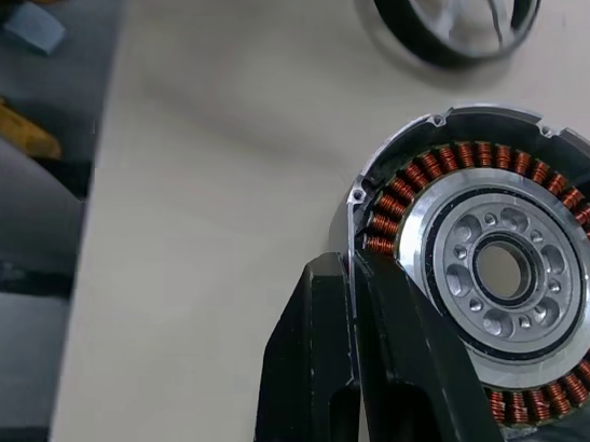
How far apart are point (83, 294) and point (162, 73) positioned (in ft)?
0.26

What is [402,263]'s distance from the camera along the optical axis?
4.61 inches

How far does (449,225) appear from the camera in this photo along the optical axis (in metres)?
0.12

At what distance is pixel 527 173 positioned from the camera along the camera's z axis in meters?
0.13

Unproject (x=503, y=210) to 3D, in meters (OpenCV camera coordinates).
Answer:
(0.062, -0.003, 0.126)

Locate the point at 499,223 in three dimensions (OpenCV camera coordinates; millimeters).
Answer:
(61, 1, 125)

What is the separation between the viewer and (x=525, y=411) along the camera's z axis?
0.358 feet

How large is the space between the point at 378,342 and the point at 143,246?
0.284ft

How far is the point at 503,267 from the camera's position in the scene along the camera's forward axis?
0.417ft

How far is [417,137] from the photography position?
0.432 feet

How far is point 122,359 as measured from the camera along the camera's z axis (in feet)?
0.39

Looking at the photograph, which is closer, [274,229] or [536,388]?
[536,388]

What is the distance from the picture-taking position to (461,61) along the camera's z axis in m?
0.20

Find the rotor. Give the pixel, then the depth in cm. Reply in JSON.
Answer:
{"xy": [458, 3], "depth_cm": 18.9}

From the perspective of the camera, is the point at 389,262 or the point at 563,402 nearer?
the point at 389,262

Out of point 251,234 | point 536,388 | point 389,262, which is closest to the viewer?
point 389,262

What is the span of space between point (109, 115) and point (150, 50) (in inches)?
1.22

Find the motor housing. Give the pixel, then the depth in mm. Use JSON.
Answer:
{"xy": [495, 275], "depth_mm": 126}

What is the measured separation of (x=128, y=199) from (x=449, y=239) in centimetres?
9.7
